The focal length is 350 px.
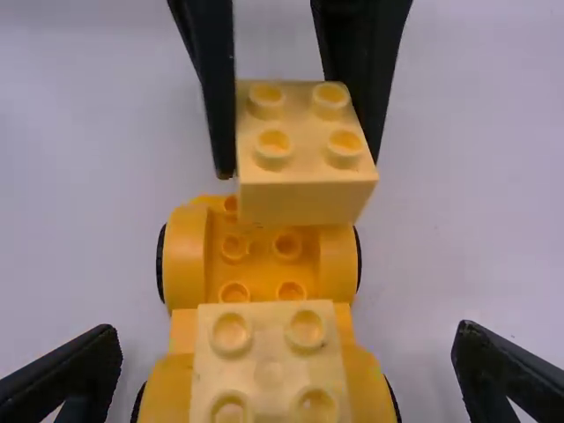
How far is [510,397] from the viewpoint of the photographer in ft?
0.234

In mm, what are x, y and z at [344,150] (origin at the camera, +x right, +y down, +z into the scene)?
(14, -16, 82)

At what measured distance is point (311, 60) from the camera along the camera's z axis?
0.725ft

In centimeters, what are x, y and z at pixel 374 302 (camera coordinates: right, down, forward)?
(3.3, 3.2, 12.5)

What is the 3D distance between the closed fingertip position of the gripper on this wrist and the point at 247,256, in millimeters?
27

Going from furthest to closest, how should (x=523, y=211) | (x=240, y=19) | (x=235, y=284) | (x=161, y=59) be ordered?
1. (x=240, y=19)
2. (x=161, y=59)
3. (x=523, y=211)
4. (x=235, y=284)

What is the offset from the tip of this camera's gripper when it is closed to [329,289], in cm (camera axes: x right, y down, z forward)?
(1.2, -1.4, 0.4)

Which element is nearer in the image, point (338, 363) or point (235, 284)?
point (338, 363)

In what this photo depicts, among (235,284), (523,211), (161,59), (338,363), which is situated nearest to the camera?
(338,363)

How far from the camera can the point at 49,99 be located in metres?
0.180

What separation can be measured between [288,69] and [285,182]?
15.9cm

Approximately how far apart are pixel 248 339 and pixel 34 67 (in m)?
0.213

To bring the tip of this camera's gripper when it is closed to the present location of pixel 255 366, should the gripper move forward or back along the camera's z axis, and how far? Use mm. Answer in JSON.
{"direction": "back", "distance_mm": 23}

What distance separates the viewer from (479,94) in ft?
0.696

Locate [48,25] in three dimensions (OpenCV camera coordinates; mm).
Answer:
(-153, -123, 223)

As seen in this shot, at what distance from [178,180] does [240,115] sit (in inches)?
3.02

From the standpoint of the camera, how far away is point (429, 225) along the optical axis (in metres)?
0.149

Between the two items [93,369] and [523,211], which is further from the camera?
[523,211]

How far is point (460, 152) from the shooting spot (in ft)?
0.586

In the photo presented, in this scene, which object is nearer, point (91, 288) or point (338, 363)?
point (338, 363)

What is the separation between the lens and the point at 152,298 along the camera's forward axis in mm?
120

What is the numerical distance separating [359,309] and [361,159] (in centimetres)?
6.3

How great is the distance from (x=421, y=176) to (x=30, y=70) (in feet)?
0.725

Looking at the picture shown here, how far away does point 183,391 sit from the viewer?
0.250 feet

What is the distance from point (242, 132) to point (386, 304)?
0.082m

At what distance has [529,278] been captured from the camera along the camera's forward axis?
13.7cm

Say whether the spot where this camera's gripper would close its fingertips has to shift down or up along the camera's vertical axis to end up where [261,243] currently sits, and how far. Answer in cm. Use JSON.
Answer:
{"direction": "up", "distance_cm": 2.6}
